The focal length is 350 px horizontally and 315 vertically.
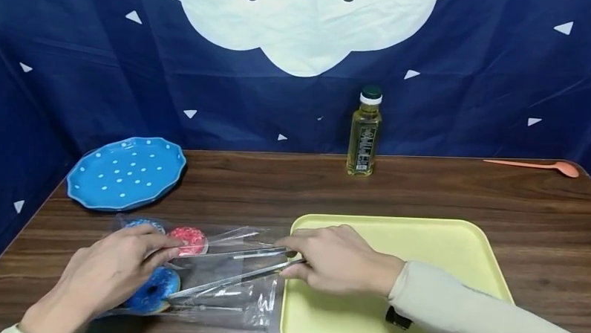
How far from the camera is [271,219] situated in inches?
23.00

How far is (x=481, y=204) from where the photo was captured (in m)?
0.618

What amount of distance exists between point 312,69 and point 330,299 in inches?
14.92

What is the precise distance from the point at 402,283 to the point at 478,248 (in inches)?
8.79

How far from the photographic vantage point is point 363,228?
560 millimetres

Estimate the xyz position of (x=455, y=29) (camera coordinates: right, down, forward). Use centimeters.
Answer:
(23.7, -22.3, 48.6)

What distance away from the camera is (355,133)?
60.5 cm

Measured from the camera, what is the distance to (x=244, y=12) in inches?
19.19

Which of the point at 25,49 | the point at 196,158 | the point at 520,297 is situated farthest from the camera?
the point at 196,158

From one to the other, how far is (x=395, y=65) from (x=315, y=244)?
33.7cm

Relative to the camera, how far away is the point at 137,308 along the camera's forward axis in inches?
18.46

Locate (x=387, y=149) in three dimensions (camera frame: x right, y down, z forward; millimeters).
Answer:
(195, -39, 726)

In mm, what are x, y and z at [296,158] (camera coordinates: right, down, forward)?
(3, -19, 720)

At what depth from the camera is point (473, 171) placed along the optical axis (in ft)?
2.226

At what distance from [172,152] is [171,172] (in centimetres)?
6.2

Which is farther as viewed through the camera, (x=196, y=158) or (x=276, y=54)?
(x=196, y=158)

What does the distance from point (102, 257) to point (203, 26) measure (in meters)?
0.357

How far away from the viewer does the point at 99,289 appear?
36.8 centimetres

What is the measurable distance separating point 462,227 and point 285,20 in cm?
45.4

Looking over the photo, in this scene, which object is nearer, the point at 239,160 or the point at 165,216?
the point at 165,216

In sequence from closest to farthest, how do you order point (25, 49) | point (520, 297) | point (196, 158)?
point (520, 297), point (25, 49), point (196, 158)

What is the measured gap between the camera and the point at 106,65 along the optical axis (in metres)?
0.595
